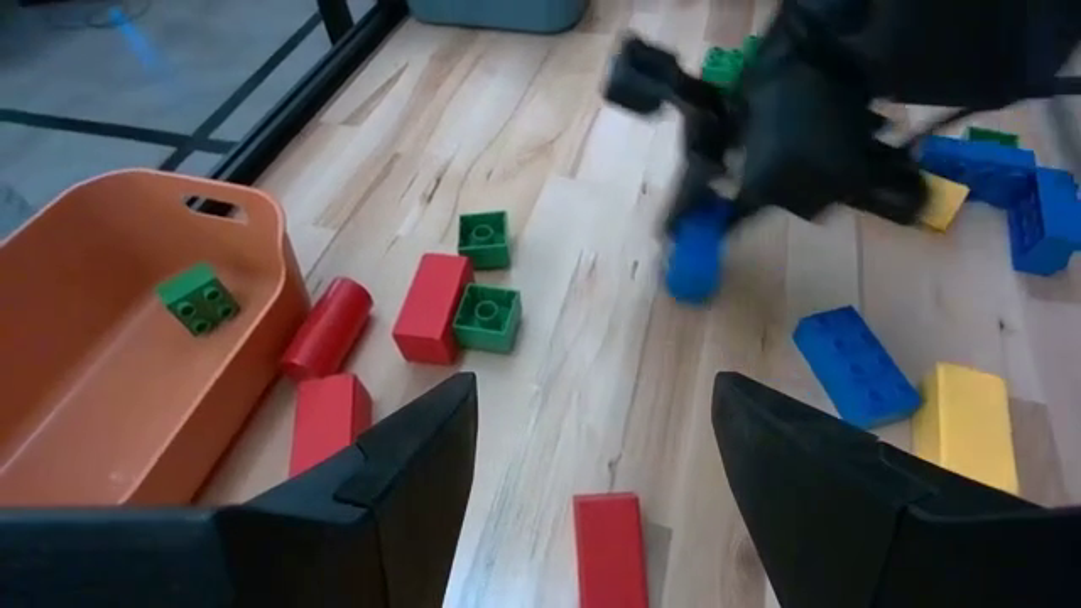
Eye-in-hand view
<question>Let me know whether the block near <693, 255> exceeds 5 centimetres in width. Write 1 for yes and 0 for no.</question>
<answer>0</answer>
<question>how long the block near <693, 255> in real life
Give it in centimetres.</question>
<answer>About 6.3 centimetres</answer>
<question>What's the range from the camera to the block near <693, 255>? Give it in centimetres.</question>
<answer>About 31.9 centimetres</answer>
